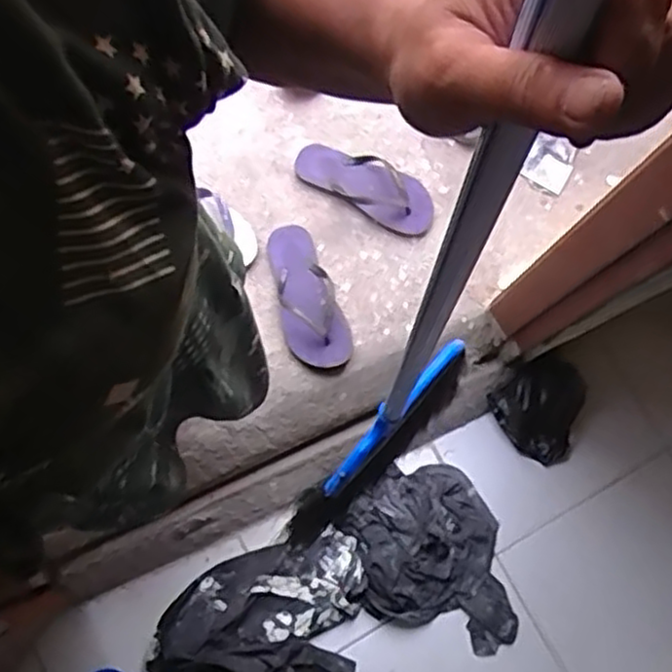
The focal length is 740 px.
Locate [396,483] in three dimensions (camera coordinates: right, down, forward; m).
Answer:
(0.109, 0.265, 1.314)

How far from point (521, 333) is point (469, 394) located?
0.224 m

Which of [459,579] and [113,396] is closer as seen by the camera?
[113,396]

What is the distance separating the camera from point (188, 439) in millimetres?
1190

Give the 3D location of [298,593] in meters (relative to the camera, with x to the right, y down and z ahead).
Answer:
(-0.065, 0.446, 1.266)

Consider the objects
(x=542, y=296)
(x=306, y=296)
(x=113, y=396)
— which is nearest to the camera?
(x=113, y=396)

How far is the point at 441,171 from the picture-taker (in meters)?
1.307

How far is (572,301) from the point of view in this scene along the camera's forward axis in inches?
37.83

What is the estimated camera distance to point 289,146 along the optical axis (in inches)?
52.15

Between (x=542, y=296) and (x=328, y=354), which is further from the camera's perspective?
(x=328, y=354)

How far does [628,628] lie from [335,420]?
61.9 cm

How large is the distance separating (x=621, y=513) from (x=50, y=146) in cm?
129.7

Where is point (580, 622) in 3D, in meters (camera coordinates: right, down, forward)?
(0.424, 0.496, 1.266)

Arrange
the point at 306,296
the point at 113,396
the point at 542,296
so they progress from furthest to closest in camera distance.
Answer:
1. the point at 306,296
2. the point at 542,296
3. the point at 113,396

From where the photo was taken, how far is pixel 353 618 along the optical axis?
125.2cm

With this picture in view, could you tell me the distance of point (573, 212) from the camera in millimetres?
1322

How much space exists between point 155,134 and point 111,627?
1151mm

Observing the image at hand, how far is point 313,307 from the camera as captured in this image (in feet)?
3.989

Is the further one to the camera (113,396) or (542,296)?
(542,296)

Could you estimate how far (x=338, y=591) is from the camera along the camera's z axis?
1.263 meters

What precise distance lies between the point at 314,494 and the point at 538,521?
59.7 centimetres

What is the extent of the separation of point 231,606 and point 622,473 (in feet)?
2.431

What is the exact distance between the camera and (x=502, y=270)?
1281 mm
